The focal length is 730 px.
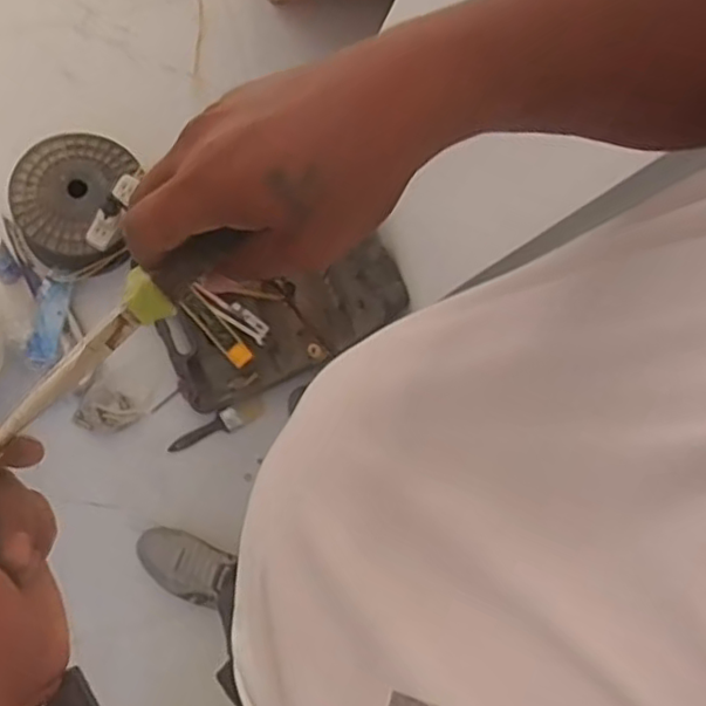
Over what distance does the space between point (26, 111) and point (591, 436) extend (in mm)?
1536

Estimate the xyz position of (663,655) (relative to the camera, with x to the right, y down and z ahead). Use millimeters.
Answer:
(77, 78, 210)

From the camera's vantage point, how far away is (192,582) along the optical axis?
4.240ft

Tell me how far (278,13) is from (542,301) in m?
1.53

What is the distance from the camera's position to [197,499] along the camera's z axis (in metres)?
1.41

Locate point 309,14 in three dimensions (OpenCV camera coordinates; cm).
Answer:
(-10.7, -76.5, 165.2)

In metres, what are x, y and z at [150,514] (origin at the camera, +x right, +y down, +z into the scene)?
(-0.395, 0.313, 1.367)

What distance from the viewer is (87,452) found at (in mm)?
1312

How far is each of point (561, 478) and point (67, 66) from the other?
5.148ft

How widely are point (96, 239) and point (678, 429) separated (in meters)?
1.18

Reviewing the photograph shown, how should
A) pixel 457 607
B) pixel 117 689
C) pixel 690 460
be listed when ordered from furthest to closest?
pixel 117 689, pixel 457 607, pixel 690 460

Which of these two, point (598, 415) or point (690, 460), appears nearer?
point (690, 460)

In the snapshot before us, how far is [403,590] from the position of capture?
28.6cm

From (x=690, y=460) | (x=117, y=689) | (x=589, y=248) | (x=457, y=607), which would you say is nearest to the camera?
(x=690, y=460)

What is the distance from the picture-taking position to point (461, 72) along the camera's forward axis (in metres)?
0.29

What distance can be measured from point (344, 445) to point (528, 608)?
0.464 feet

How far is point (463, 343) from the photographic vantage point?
0.36m

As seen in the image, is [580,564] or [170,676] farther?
[170,676]

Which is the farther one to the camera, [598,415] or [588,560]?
[598,415]

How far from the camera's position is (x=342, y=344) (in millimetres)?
1405

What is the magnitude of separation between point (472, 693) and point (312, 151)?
194 millimetres

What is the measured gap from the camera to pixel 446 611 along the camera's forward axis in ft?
0.87

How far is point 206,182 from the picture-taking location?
280mm
